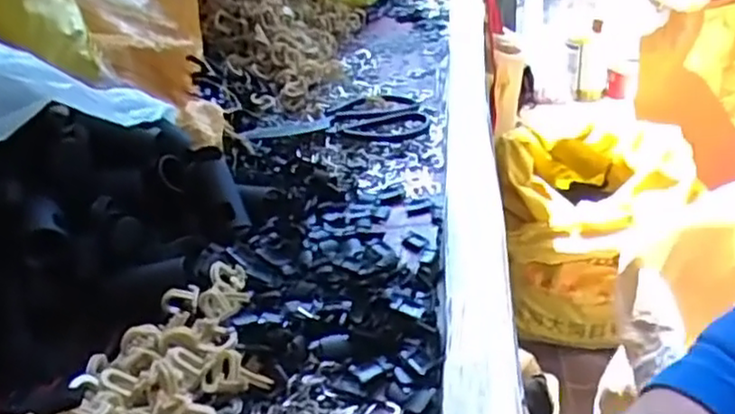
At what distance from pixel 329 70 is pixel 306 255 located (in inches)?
14.07

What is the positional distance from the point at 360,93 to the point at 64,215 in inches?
16.09

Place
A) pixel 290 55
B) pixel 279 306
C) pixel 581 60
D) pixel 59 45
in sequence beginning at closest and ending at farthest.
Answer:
pixel 279 306 < pixel 59 45 < pixel 290 55 < pixel 581 60

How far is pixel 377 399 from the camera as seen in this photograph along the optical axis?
409 millimetres

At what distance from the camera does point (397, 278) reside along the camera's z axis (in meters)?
0.489

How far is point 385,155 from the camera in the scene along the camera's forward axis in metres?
0.677

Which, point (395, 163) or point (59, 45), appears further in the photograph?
point (395, 163)

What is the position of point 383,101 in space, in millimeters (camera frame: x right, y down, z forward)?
(17, -115, 757)

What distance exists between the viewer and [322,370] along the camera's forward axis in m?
0.415

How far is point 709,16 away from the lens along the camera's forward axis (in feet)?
4.508

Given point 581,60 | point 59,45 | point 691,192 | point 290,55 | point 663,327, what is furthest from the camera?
point 581,60

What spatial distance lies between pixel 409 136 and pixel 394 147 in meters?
0.028

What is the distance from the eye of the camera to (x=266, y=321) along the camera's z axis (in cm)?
44.5

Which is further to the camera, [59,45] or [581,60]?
[581,60]

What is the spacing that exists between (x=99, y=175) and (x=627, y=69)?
1.815 meters

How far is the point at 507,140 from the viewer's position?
131.9 centimetres

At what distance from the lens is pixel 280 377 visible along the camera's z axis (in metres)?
0.406

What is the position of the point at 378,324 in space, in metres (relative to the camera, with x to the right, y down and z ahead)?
(0.007, 0.074, 0.434)

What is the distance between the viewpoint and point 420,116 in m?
0.739

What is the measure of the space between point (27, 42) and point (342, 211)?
10.95 inches

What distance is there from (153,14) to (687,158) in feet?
3.097

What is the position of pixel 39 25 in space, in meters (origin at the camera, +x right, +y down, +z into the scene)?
(-0.248, -0.137, 0.525)

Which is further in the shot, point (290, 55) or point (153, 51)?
point (290, 55)
